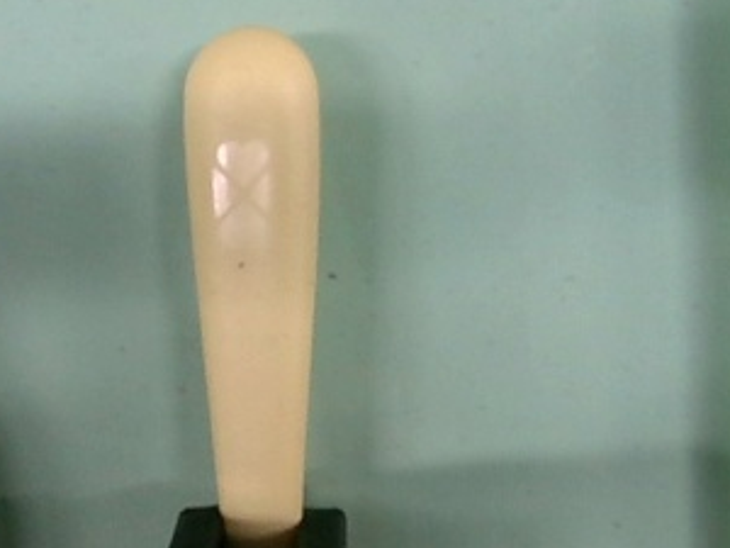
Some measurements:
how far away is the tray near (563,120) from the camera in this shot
157 millimetres from the camera.
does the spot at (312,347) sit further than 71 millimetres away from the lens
Yep
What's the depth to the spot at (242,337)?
I'd say 143 millimetres.
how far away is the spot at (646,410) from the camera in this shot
Its depth is about 165 millimetres.
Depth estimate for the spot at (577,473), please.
It's roughly 167 millimetres from the lens.
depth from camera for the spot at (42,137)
That's 158 millimetres.
